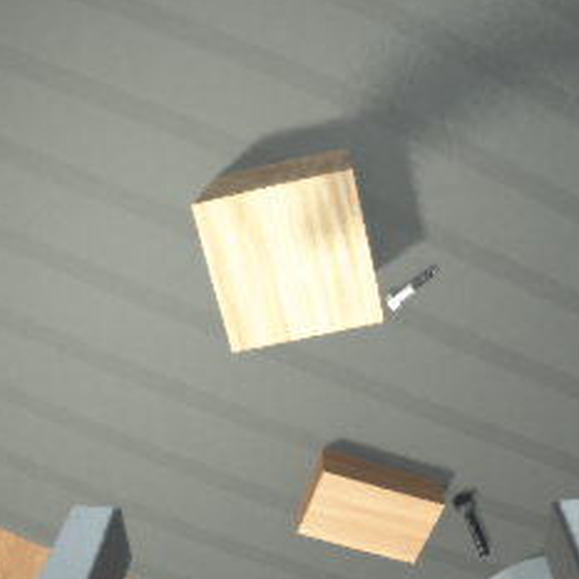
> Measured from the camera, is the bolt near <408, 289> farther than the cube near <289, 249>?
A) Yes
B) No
A
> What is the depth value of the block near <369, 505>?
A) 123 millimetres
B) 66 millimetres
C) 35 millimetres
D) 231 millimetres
D
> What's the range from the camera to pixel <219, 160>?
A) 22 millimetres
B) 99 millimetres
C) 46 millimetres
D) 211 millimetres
D
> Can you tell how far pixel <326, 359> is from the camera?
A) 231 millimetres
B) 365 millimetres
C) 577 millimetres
A
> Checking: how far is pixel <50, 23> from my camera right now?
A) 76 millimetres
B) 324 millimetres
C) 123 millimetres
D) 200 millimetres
D
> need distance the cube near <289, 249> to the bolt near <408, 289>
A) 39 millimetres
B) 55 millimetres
B
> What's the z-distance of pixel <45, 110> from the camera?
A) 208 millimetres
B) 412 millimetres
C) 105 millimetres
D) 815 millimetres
A
